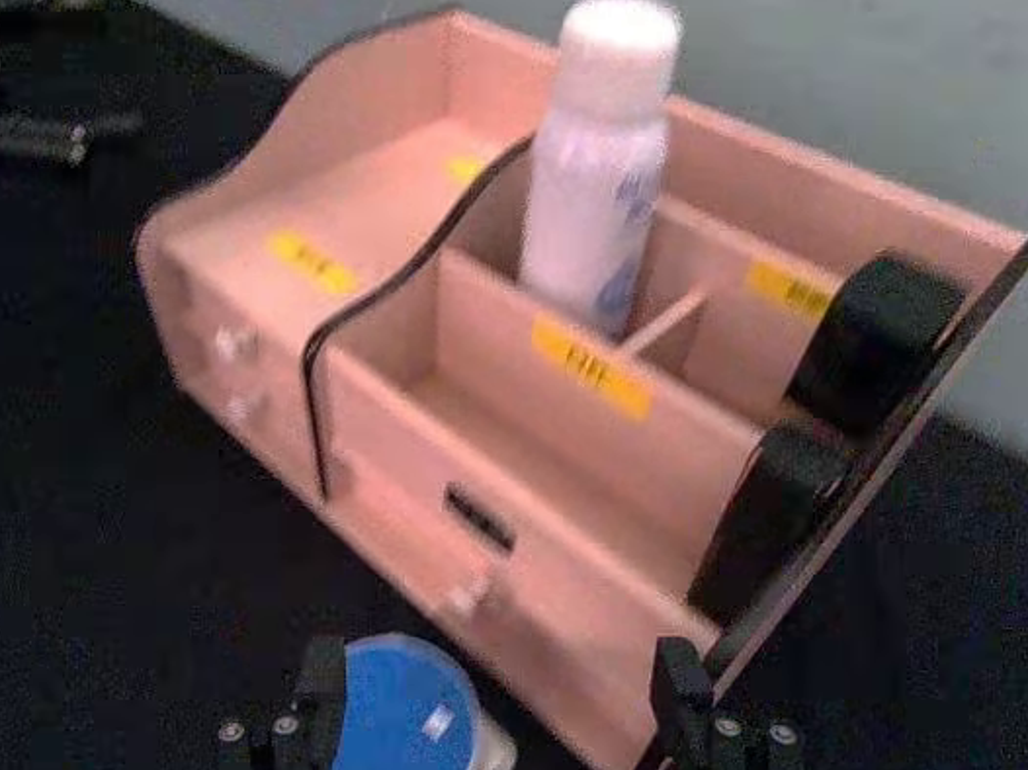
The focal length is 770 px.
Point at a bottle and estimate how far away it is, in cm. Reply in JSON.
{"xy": [600, 145], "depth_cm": 23.7}
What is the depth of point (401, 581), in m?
0.30
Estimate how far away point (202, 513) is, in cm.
32.9
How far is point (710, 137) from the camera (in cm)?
30.8
